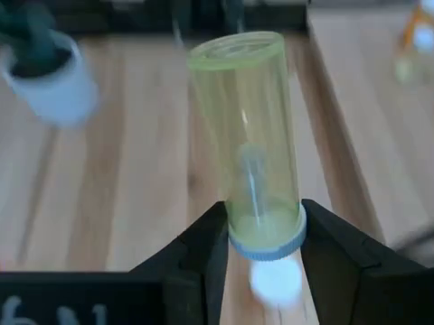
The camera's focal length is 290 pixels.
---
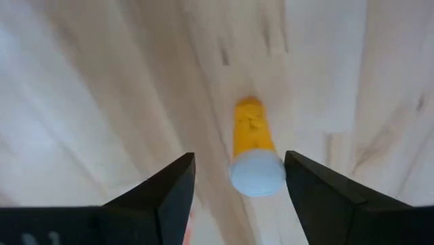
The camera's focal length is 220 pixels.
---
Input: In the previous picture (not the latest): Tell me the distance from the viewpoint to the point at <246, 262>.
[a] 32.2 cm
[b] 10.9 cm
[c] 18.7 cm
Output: a
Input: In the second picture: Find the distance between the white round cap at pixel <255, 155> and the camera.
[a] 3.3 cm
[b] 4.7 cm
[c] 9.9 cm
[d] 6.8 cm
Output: c
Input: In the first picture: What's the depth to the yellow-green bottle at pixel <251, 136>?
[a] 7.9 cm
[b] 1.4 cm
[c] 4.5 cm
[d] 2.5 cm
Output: a
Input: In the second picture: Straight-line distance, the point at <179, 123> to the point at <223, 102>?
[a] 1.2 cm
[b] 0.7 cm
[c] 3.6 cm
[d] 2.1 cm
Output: c
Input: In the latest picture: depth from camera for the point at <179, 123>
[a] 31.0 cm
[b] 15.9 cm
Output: b
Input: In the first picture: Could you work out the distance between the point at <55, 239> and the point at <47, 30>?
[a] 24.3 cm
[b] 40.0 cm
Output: a
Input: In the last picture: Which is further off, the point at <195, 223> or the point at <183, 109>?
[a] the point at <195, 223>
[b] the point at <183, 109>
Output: a
